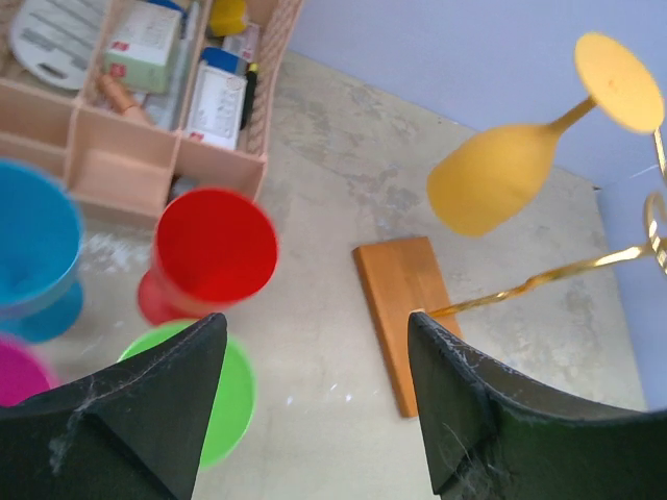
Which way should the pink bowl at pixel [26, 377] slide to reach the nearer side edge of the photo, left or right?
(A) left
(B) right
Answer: (A) left
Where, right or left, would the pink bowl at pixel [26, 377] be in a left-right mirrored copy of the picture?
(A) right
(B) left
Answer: (A) right
